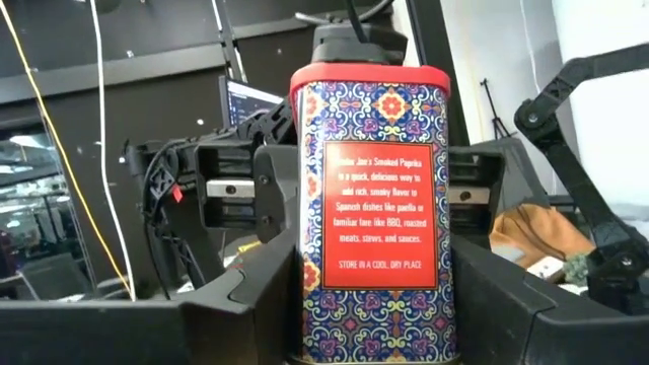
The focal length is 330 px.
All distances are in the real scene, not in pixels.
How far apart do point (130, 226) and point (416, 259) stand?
2.60 m

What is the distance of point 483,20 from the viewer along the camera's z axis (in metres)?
2.67

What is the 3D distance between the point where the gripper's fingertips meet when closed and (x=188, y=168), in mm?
383

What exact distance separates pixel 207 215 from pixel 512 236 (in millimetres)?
1382

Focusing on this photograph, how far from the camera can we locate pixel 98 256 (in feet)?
8.04

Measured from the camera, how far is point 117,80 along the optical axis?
211.9 cm

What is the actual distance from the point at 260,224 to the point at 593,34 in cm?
273.9

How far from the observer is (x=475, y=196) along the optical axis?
19.9 centimetres

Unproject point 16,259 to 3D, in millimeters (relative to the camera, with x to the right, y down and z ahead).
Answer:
(-2254, 527, 2359)

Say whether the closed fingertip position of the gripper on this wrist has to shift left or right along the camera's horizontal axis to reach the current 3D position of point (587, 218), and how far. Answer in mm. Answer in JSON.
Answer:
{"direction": "right", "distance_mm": 404}

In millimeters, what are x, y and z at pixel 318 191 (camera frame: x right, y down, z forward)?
(-2, 1, 84)

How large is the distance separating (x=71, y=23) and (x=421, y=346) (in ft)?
9.15

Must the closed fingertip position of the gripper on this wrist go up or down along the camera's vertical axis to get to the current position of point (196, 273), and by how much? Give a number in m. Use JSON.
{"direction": "down", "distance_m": 0.101}

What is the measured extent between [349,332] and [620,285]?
65.5 centimetres

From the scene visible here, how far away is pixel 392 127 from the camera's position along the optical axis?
8.7 cm

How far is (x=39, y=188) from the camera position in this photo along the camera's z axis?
97.04 inches

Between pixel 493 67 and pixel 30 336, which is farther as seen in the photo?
pixel 493 67

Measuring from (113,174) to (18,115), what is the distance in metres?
0.77

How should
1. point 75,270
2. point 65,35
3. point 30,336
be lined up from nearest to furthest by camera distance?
point 30,336 < point 65,35 < point 75,270

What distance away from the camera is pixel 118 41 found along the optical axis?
6.878 feet

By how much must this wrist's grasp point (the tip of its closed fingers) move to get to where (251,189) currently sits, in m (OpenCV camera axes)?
(-0.056, -0.017, 0.090)

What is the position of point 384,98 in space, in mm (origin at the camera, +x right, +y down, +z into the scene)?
(15, -23, 88)

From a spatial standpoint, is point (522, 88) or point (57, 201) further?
point (522, 88)

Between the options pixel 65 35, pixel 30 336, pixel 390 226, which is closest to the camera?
pixel 30 336

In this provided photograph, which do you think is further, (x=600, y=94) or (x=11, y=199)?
(x=11, y=199)

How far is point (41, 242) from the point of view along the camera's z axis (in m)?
2.48

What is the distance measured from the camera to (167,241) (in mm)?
462
